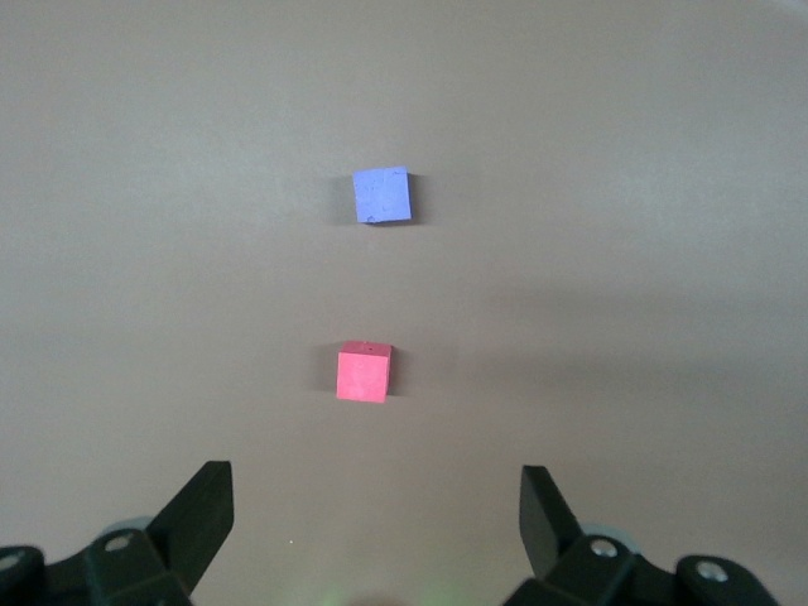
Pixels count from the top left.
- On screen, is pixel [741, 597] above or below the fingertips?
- In the camera image, pixel [741, 597] is below the fingertips.
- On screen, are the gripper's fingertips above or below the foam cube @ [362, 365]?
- In the photo, the gripper's fingertips are below the foam cube @ [362, 365].
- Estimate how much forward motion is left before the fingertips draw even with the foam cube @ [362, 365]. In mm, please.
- 425 millimeters forward.
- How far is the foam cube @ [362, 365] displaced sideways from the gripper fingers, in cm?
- For the foam cube @ [362, 365]: 4.5 centimeters left.
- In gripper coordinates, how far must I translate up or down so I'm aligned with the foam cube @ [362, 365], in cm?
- It's 4.4 centimeters down.
